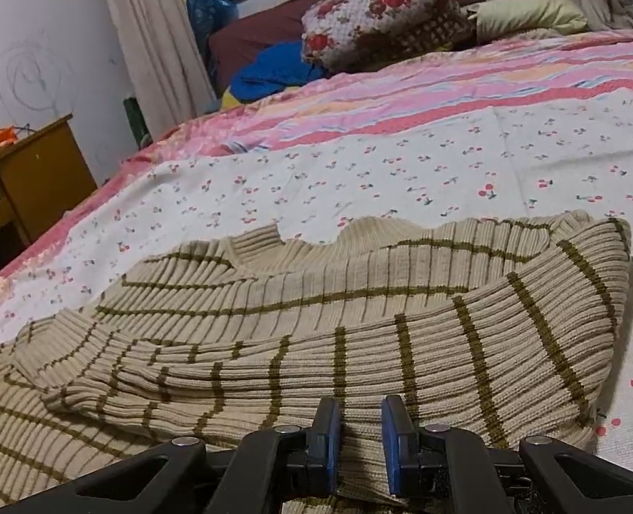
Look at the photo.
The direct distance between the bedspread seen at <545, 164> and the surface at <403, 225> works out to 5.5 inches.
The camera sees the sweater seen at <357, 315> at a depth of 8.7 inches.
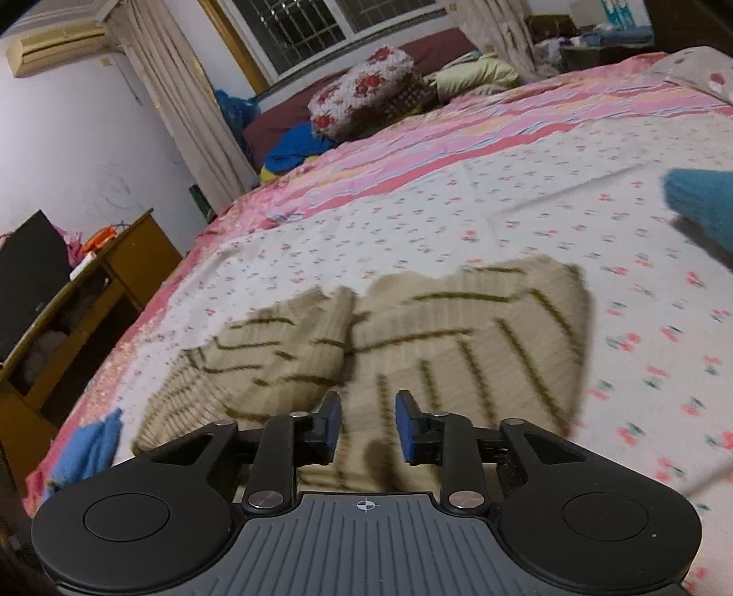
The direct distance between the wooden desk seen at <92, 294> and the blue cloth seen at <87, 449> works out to 41.0 inches.
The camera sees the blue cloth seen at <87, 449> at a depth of 11.5 inches.
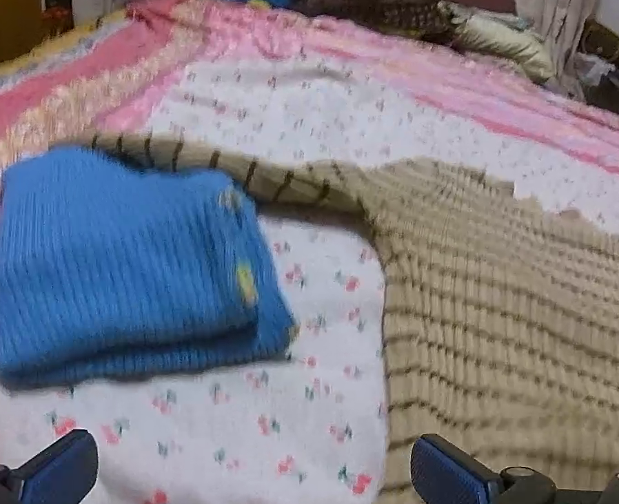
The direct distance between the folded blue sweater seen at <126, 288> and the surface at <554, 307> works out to 12.6 inches.
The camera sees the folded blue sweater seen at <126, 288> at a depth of 10.6 inches.
